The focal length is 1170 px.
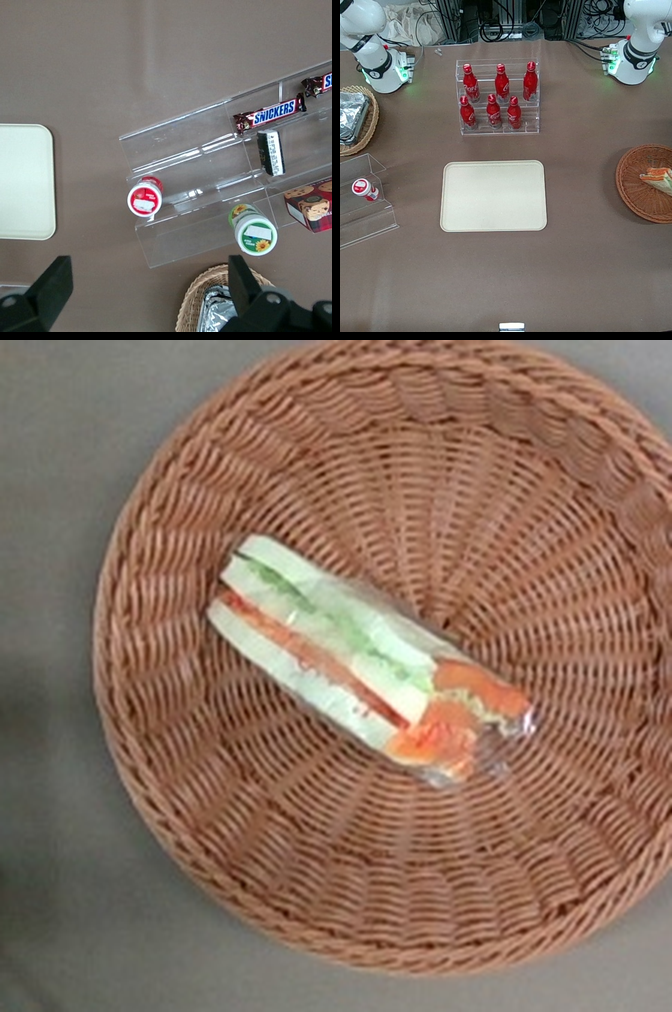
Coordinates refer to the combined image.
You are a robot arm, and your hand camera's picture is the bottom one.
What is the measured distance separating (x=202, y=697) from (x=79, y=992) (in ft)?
0.597

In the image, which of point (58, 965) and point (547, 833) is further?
point (58, 965)

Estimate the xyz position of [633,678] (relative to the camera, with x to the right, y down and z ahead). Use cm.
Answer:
(14.2, 0.1, 54.4)

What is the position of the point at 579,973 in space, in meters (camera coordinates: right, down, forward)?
(0.126, 0.155, 0.591)

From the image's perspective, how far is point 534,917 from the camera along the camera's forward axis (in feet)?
1.772

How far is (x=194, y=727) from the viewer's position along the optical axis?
1.889 ft

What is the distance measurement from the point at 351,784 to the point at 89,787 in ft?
0.444

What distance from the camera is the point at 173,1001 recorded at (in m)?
0.632

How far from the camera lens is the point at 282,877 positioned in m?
0.570

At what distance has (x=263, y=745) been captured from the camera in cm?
58.2

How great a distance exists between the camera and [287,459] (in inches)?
21.89

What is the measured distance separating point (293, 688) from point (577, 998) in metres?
0.238

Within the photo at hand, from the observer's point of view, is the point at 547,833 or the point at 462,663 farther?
the point at 547,833

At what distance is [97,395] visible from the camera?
1.898 ft

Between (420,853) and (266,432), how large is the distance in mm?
212

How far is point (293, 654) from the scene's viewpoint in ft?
1.641
